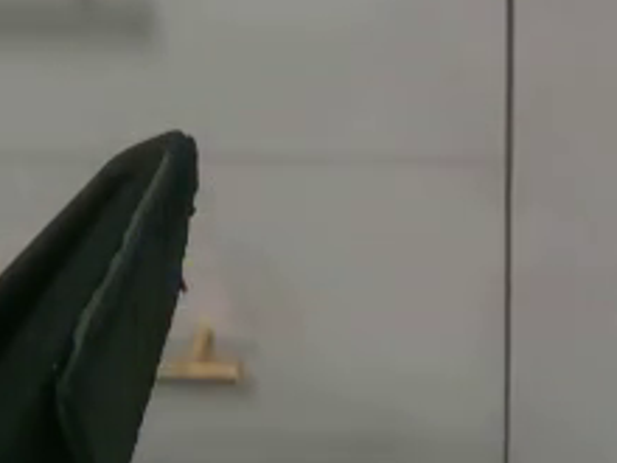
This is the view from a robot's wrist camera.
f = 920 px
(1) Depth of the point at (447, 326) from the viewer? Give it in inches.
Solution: That's 18.3 inches.
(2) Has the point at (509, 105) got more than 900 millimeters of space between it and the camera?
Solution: nope
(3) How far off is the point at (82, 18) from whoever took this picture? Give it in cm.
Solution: I'd estimate 35.6 centimeters.
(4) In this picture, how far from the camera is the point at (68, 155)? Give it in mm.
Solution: 410 millimeters or so.
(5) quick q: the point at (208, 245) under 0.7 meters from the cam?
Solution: yep
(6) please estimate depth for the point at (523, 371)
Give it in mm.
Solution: Maybe 484 millimeters.
